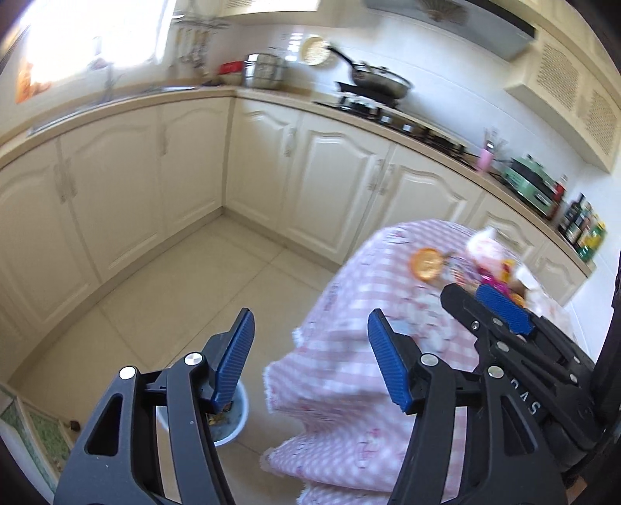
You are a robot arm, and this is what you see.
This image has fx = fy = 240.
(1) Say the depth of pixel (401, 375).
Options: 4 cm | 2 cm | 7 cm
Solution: 7 cm
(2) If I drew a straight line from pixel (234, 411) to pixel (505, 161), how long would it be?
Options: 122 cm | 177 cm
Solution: 177 cm
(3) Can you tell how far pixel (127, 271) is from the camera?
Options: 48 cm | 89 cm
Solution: 89 cm
